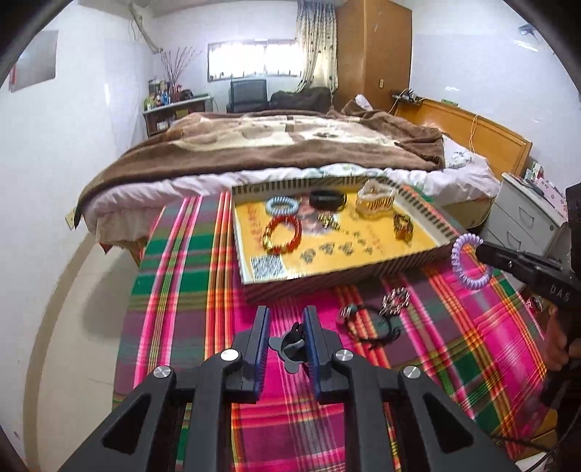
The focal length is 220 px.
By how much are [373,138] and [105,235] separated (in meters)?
1.400

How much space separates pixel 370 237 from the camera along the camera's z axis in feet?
1.034

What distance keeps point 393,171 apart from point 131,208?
86.2cm

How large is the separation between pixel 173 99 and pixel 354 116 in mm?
1981

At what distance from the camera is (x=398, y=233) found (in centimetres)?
31.8

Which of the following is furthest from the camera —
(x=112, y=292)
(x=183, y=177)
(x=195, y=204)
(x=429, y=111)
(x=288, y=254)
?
(x=429, y=111)

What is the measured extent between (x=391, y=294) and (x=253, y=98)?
2655mm

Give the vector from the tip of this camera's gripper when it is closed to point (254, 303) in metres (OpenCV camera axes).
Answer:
(-0.036, 0.017, 0.101)

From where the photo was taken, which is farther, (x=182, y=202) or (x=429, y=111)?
(x=429, y=111)

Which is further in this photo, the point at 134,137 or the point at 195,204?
the point at 134,137

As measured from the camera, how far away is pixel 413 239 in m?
0.320

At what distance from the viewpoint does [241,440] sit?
0.420 ft

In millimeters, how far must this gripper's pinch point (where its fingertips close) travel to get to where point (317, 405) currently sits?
97

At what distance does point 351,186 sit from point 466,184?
2.456 ft

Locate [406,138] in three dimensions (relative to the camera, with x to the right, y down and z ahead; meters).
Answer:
(0.736, -0.719, 1.115)

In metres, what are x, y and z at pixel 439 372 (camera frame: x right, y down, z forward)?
(0.153, 0.119, 0.164)

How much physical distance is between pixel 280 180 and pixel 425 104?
1939 millimetres

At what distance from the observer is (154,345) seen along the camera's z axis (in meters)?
0.185

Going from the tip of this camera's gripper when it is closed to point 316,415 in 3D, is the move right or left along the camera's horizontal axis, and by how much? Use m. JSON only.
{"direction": "right", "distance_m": 0.023}

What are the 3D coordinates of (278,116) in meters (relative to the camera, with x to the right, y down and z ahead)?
(-0.079, -1.109, 1.550)

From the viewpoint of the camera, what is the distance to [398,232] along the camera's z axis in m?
0.317

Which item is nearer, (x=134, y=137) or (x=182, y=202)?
(x=182, y=202)

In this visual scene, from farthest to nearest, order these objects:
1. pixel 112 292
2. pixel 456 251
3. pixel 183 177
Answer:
pixel 112 292
pixel 183 177
pixel 456 251

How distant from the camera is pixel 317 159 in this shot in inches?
27.25

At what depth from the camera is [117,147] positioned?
1295 mm

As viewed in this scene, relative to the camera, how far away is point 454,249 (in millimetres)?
153

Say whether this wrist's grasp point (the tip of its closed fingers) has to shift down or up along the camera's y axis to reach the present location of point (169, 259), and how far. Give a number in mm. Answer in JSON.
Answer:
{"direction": "up", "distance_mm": 28}
